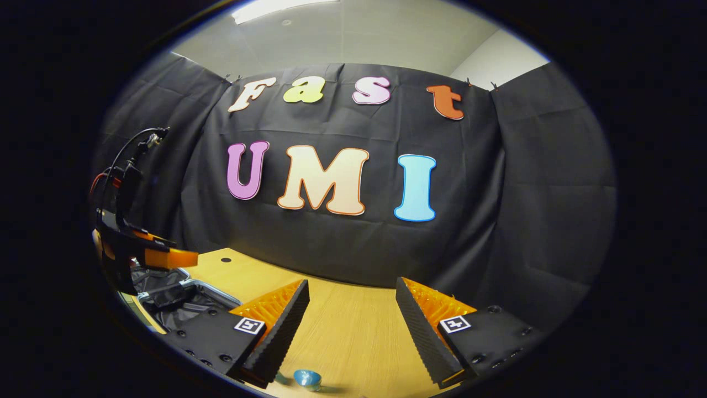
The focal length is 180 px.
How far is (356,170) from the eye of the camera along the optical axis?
70.5 cm

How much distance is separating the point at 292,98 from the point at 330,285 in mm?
1045

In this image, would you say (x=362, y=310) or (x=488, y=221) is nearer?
(x=362, y=310)

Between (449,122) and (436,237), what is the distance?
626 mm

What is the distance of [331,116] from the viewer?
2.400ft

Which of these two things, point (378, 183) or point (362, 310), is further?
point (378, 183)

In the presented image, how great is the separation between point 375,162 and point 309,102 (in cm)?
49.8

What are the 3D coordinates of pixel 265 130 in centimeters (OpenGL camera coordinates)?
(-43.3, 41.2, -72.7)

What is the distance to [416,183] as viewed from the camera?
68.8cm

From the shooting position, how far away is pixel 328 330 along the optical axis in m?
0.386

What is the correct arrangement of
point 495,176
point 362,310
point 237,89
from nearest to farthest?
point 362,310
point 495,176
point 237,89

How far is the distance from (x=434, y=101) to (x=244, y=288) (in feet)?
4.157

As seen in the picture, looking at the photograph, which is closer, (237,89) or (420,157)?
(420,157)

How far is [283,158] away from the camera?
2.332 ft

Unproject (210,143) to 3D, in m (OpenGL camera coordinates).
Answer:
(-0.851, 0.408, -0.736)

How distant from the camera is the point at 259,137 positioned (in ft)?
2.376

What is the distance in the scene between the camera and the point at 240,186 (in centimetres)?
70.6

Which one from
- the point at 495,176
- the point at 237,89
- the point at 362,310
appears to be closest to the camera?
the point at 362,310

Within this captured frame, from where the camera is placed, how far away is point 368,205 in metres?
0.692

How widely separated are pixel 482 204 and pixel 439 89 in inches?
29.09

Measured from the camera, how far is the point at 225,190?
71.8 centimetres

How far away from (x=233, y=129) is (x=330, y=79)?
24.32 inches

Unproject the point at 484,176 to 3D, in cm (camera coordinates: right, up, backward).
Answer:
(62.5, 14.9, -67.2)
